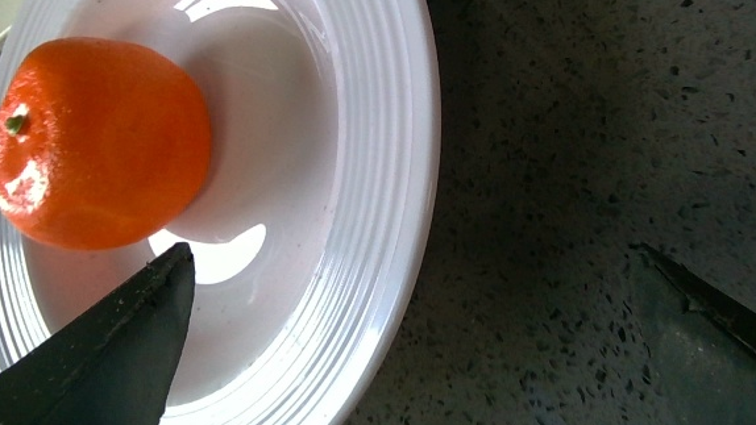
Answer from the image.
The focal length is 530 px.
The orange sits 4 inches from the gripper's fingertips.
